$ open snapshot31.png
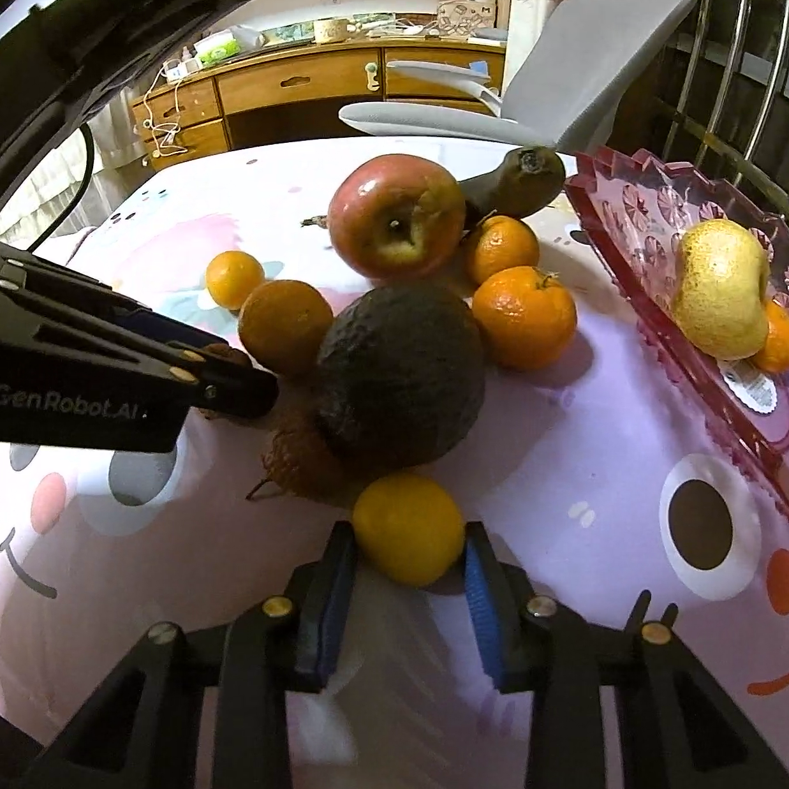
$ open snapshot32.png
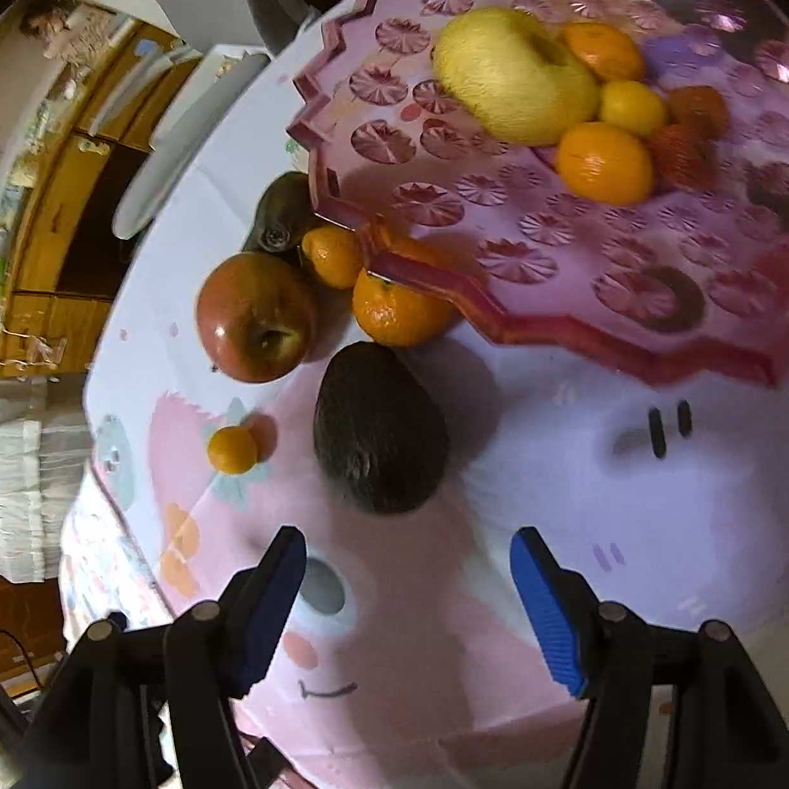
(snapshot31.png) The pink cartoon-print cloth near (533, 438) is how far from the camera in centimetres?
About 14.8 cm from the camera.
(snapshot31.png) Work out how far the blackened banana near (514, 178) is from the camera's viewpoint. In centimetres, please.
About 12.3 cm from the camera.
